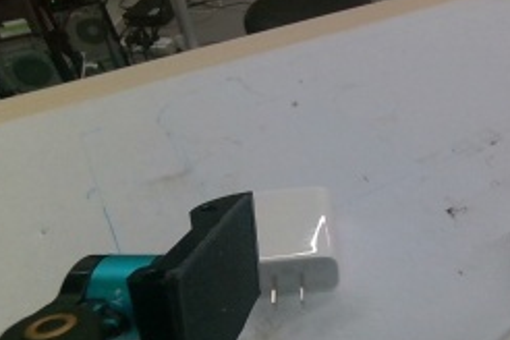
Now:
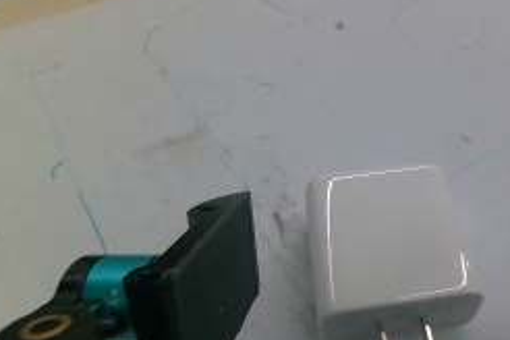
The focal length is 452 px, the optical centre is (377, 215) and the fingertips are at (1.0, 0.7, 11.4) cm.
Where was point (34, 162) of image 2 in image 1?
[76, 189]
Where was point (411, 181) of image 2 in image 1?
[304, 196]
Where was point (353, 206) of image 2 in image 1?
[267, 208]
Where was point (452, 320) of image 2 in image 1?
[325, 281]
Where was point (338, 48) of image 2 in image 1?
[291, 119]
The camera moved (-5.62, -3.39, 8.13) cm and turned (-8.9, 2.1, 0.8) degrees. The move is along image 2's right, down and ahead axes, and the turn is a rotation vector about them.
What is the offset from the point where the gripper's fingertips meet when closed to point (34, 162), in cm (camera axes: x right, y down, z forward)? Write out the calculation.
In image 1: (76, 189)
Lens distortion: small
Corrected for the turn = (76, 189) rotated by (8.9, -2.1, -0.8) degrees = (44, 120)
Disparity in y = 120 - 162 = -42 px
Pixels from centre = 120 - 215 = -95 px
Depth = (focal length · move down - pixels from centre · move ahead) / disparity = (452 · (-3.39) - (-95) · 8.13) / (-42) = (-1532.28 - (-772.35)) / (-42) = -759.93 / (-42) = 18.1 cm
Right of the camera ≈ -14.0 cm
Down from the camera ≈ -2.1 cm
Offset = (right, down, depth) - fingertips = (-14.0, -2.1, 18.1) - (1.0, 0.7, 11.4) = (-15.0, -2.8, 6.7) cm
Would closing now pinch that exact spot? no
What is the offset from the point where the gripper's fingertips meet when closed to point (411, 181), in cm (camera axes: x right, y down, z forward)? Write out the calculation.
In image 1: (304, 196)
Lens distortion: small
Corrected for the turn = (304, 196) rotated by (8.9, -2.1, -0.8) degrees = (285, 125)
Disparity in x = 285 - 411 = -126 px
Pixels from centre = 285 - 377 = -92 px
Depth = (focal length · move right - pixels from centre · move ahead) / disparity = (452 · (-5.62) - (-92) · 8.13) / (-126) = (-2540.24 - (-747.96)) / (-126) = -1792.28 / (-126) = 14.2 cm
Right of the camera = (x - centre x) · depth / focal length = (411 - 377) · 14.2 / 452 = 1.1 cm
Down from the camera = (y - centre y) · depth / focal length = (181 - 215) · 14.2 / 452 = -1.1 cm
Offset = (right, down, depth) - fingertips = (1.1, -1.1, 14.2) - (1.0, 0.7, 11.4) = (0.1, -1.8, 2.8) cm
Would closing now pinch that exact spot? no
